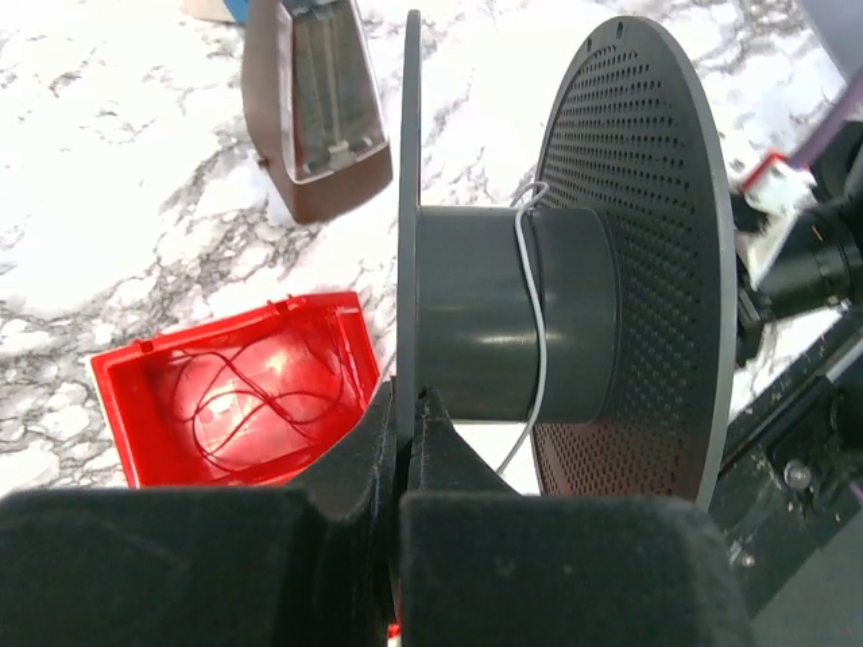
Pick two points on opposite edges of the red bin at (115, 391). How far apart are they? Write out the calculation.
True size ~ 18.3 cm
Edges: (113, 437), (377, 364)
Apparent size = sqrt((377 - 113)**2 + (437 - 364)**2) = 274 px
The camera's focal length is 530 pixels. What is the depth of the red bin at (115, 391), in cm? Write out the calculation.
Depth = focal length * true size / apparent size = 530 * 18.3 / 274 = 35.4 cm
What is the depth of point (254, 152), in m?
0.440
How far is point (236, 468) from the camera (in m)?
0.414
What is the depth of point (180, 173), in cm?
42.6
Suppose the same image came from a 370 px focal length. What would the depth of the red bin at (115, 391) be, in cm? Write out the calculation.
Depth = focal length * true size / apparent size = 370 * 18.3 / 274 = 24.7 cm
